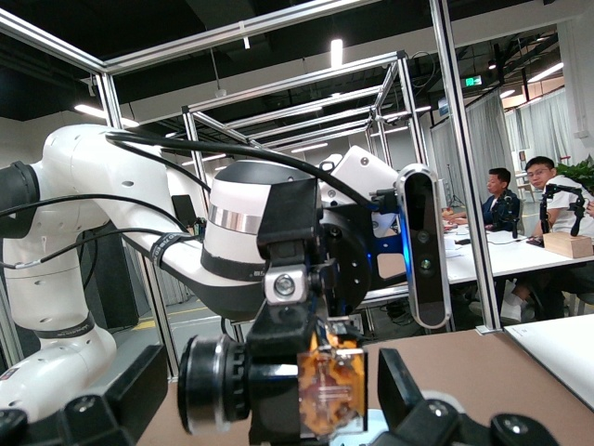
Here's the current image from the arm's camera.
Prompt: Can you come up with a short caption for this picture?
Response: Robot arm at work in a lab

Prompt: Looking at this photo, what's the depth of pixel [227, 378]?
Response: approximately 0.158 m

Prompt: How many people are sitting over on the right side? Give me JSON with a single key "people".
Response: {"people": 2}

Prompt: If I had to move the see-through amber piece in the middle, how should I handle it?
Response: Grip it gently by its sides and avoid squeezing hard, since the clear casing could crack or get scratched.

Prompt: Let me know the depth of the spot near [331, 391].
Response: approximately 0.151 m

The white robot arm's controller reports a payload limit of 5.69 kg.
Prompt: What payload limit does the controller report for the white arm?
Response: 5.69 kg

